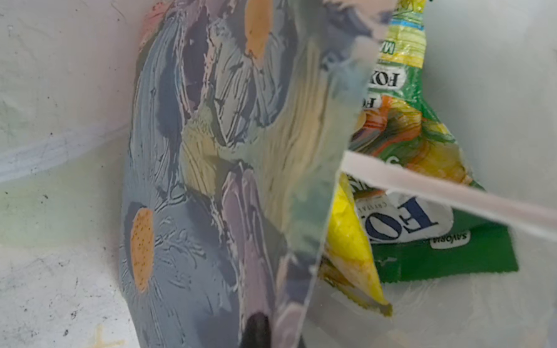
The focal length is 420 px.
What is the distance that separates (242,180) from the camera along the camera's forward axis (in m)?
0.110

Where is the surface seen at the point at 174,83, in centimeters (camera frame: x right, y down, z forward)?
(-4.3, -3.5, 17.0)

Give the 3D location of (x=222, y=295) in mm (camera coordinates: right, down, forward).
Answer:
(-15, 29, 117)

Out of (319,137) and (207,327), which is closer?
(319,137)

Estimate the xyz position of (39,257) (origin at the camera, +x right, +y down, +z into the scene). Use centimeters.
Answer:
(-15.8, 4.9, 28.9)

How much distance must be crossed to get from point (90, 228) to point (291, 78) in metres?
0.251

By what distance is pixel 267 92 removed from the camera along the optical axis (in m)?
0.103

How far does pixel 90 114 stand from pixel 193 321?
201 mm

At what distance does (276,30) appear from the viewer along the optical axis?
0.100m

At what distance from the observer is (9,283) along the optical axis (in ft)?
0.935

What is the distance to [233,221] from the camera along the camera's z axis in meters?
0.114

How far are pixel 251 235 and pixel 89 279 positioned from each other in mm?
241

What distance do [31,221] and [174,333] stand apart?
0.186 m

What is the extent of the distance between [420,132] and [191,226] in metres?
0.154

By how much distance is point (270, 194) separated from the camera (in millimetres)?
96

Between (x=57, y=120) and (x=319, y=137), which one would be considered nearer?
(x=319, y=137)

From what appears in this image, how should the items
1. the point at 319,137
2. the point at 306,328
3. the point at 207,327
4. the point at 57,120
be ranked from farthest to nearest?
the point at 57,120
the point at 306,328
the point at 207,327
the point at 319,137

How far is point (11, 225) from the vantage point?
28.0 centimetres

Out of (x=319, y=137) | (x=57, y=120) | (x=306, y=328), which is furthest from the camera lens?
(x=57, y=120)

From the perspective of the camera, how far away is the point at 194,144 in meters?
0.144

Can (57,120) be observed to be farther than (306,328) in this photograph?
Yes

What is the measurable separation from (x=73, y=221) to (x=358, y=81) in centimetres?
27.0

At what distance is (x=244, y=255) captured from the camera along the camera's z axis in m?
0.107
